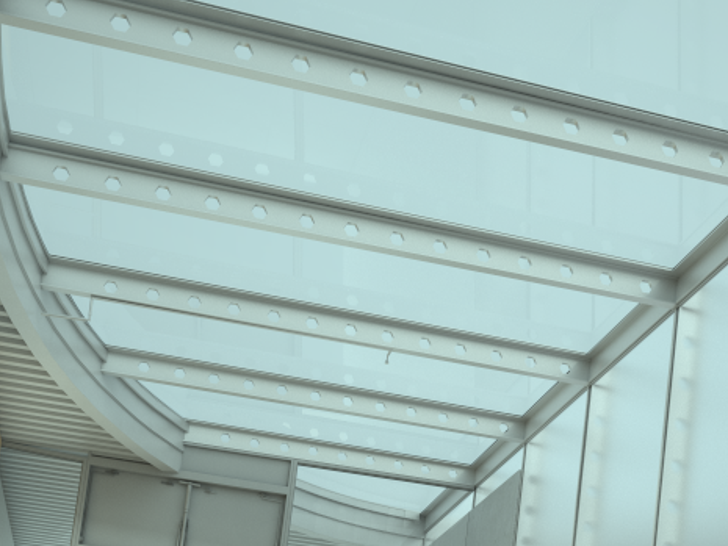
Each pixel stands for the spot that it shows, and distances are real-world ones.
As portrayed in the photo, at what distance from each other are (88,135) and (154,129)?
0.44 m

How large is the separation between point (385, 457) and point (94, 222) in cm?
513

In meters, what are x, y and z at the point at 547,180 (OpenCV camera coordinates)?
(1.14, -0.55, 8.97)

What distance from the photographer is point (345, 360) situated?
1210 cm

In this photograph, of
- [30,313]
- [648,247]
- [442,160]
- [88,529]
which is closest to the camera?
[442,160]

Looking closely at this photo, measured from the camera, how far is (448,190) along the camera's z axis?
921cm

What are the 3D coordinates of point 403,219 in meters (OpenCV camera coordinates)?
(0.27, -0.33, 9.60)

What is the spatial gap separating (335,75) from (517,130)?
101cm

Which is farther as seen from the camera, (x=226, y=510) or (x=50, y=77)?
(x=226, y=510)

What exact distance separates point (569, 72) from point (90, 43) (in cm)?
246

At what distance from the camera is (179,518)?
13.7 metres

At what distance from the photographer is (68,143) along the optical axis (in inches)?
363

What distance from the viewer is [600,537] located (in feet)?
33.5

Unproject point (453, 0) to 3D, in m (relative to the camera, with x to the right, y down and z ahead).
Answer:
(0.46, -1.25, 7.49)

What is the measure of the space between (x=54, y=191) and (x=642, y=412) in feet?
14.0

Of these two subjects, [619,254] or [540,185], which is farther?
[619,254]

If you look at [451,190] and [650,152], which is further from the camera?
[451,190]

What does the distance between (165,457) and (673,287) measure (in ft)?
19.0

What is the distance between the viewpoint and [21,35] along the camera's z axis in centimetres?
821

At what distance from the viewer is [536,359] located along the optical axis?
11389mm

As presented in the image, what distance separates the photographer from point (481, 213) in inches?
372

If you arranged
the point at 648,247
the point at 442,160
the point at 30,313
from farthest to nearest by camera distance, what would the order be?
the point at 30,313 > the point at 648,247 > the point at 442,160

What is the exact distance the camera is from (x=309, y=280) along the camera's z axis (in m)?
10.7
